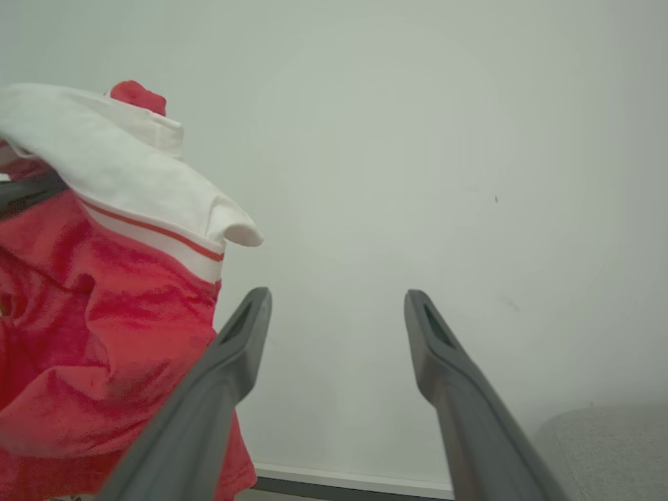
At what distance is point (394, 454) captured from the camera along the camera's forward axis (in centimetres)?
62.4

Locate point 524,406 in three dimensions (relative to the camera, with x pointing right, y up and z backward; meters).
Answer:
(0.323, -0.266, -0.544)

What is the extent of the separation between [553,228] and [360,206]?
29.1 cm

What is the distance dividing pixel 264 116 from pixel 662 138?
575 mm

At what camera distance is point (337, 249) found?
582 mm

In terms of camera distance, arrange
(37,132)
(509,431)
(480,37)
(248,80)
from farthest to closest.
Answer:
(248,80), (480,37), (37,132), (509,431)

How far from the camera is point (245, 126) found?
587 millimetres

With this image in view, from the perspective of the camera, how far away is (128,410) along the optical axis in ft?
0.447

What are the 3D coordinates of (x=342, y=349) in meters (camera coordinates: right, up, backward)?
(0.012, -0.184, -0.612)

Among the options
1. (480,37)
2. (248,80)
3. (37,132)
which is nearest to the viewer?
(37,132)

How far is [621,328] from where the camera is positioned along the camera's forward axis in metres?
0.486

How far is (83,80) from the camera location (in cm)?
64.7

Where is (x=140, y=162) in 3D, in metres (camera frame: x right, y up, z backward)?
(-0.096, 0.043, -0.171)

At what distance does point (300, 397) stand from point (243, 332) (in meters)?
0.629

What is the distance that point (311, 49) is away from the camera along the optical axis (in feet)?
1.767

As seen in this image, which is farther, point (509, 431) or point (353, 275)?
point (353, 275)

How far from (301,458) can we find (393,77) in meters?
0.733

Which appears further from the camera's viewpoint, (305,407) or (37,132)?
(305,407)

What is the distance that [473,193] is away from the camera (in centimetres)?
51.2

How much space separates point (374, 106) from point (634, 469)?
0.541 metres

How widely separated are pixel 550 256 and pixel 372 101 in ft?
1.163

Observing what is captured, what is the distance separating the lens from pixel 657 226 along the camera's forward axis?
45.2cm

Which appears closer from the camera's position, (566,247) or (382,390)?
(566,247)
